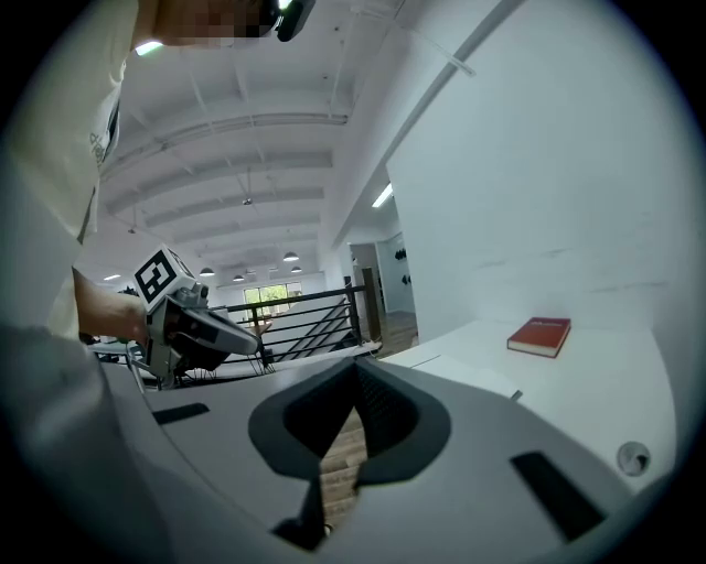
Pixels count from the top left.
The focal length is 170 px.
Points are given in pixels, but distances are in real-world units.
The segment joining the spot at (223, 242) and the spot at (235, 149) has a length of 3.6 metres.
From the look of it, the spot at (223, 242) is 4.6 metres from the camera.
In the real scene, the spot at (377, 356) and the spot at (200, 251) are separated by 6.2 metres, point to point.
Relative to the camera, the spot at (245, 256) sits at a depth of 4.9 metres.
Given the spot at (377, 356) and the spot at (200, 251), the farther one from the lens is the spot at (200, 251).
